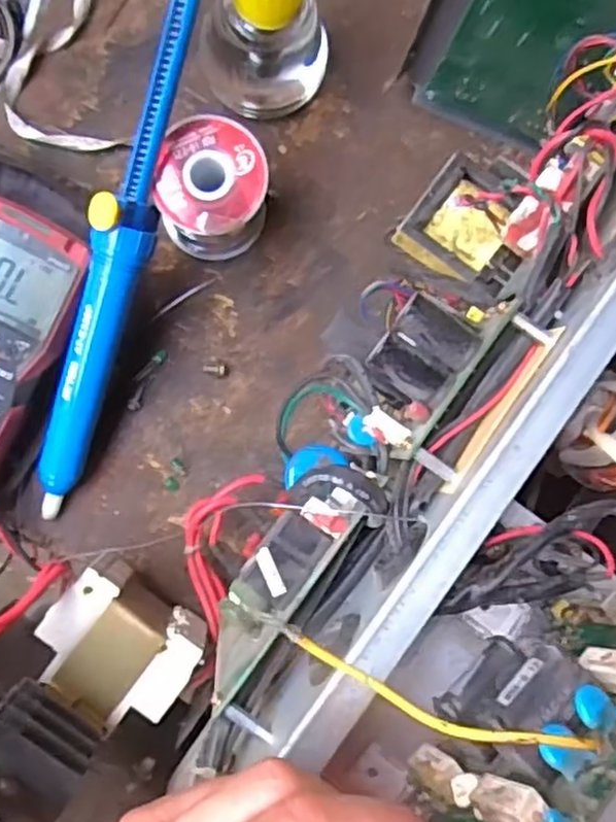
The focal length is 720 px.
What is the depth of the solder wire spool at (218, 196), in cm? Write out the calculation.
Edge pixels: (210, 113), (210, 261)
Physical size ≈ 8.6 cm
Size in the image = 261 − 113 = 148 px
Depth = focal length × physical size / size in the image = 720 × 8.6 / 148 = 41.8 cm
